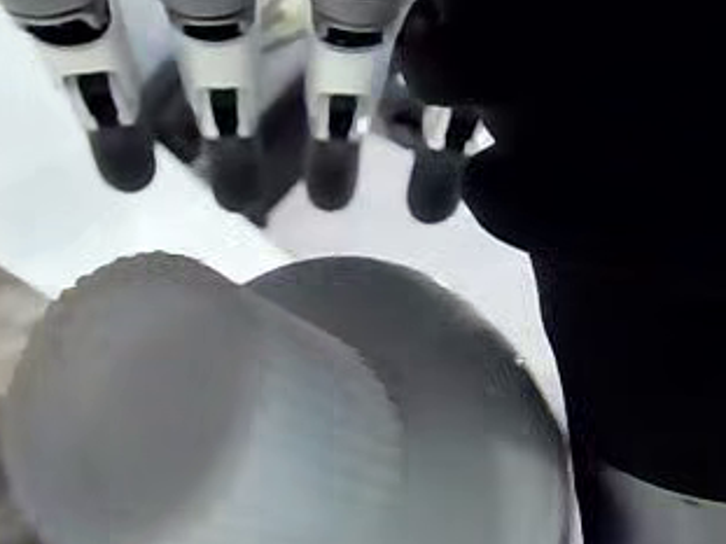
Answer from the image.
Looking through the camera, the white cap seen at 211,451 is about 5.0 centimeters away.
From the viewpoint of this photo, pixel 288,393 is 5.4 centimeters away.
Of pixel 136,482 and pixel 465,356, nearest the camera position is pixel 136,482.
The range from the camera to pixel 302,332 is 6.0 centimeters.
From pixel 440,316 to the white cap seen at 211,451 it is 3.3 centimeters.
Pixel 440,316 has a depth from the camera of 7.6 centimeters.
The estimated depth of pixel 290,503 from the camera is 5.6 centimeters.
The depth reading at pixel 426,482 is 6.6 centimeters.
